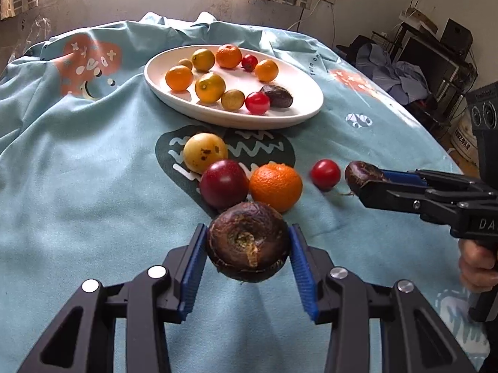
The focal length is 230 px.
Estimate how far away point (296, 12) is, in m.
1.054
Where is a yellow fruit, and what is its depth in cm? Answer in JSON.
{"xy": [205, 152], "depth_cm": 18.6}
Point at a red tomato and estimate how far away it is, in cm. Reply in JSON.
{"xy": [326, 174], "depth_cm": 21.8}
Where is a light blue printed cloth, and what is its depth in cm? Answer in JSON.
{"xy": [60, 195], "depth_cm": 14.8}
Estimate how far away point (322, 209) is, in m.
0.210
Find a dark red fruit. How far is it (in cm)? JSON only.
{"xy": [224, 184], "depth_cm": 17.0}
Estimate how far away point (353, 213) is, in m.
0.216
